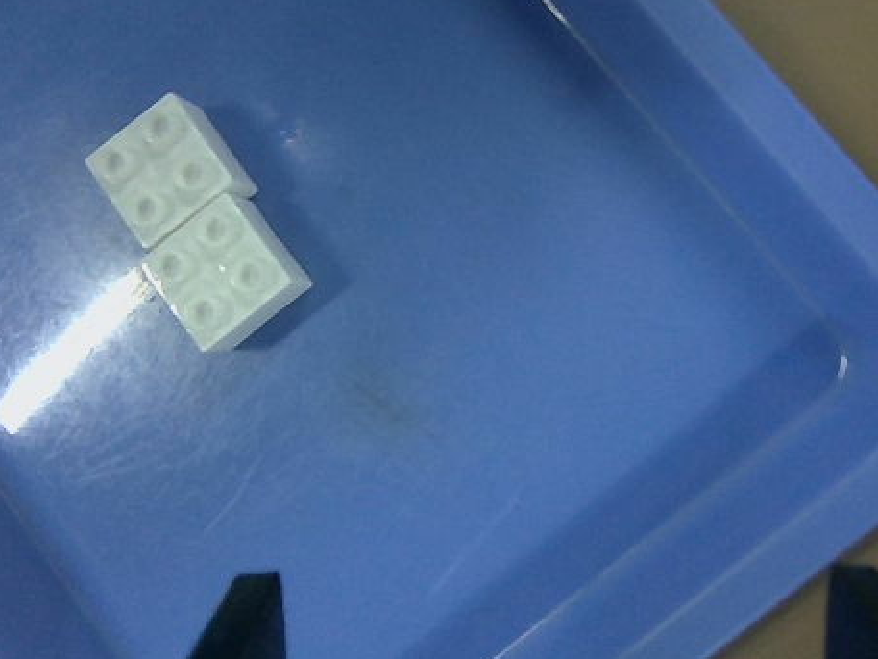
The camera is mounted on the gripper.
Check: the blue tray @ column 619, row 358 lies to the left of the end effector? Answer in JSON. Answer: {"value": false}
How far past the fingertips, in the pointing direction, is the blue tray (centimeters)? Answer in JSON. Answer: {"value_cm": 9.1}
